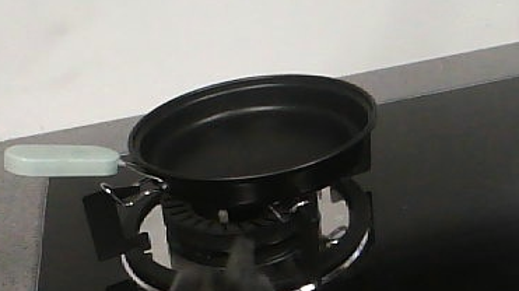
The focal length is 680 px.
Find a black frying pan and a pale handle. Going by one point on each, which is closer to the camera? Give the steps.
Black frying pan: pixel (273, 139), depth ~ 49.2 cm
Pale handle: pixel (24, 160), depth ~ 37.0 cm
Depths: 37.0 < 49.2
Closer: pale handle
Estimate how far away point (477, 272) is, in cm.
42.4
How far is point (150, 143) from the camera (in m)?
0.481
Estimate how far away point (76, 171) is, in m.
0.385
